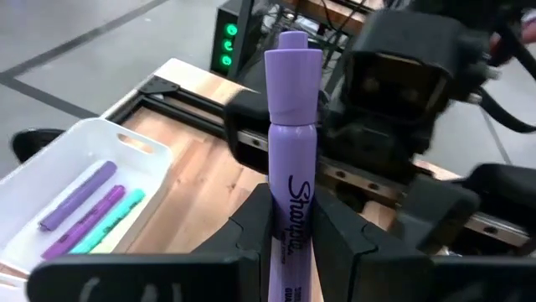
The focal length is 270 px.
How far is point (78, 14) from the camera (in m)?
2.082
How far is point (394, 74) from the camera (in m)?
0.128
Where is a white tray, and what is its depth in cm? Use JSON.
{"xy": [39, 184], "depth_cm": 32.7}
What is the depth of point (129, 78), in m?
1.759
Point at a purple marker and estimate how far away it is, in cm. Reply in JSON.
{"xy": [293, 61], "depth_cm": 7.6}
